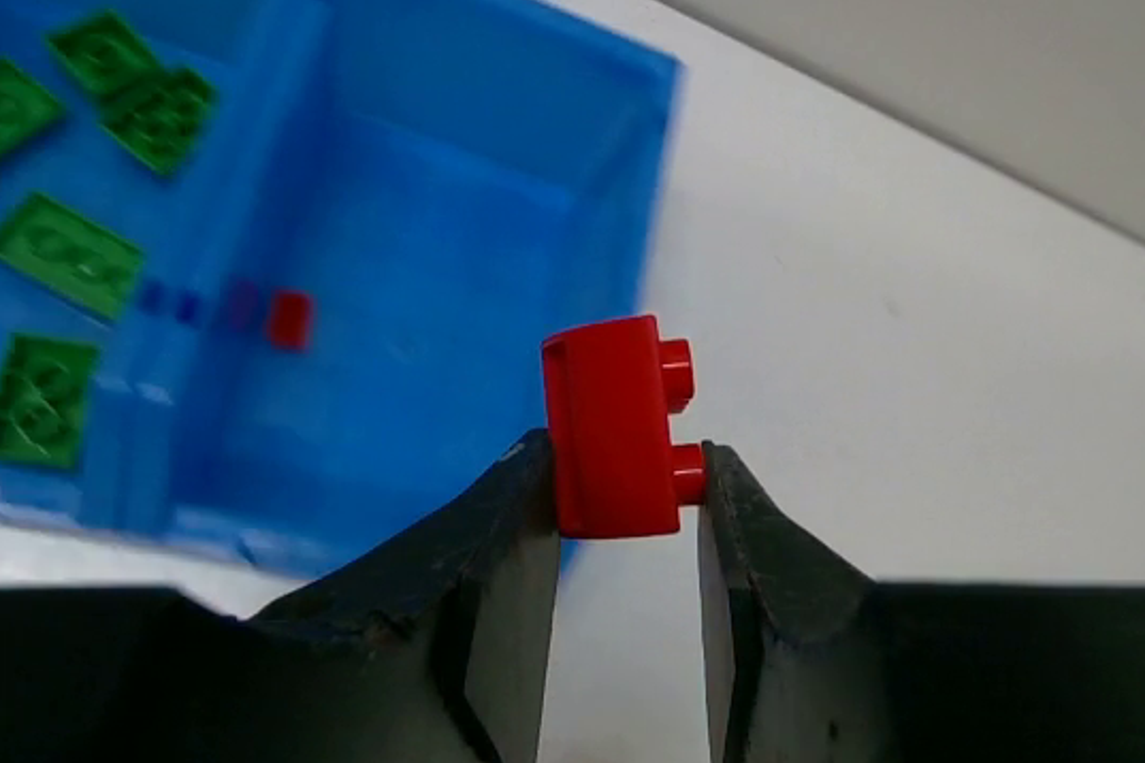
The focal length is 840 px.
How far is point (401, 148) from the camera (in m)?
0.42
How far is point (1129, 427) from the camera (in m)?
0.59
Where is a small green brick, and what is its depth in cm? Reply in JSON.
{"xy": [158, 118], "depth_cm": 35.6}
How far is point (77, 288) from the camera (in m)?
0.34
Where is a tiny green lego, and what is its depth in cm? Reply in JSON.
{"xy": [45, 239], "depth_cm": 33.6}
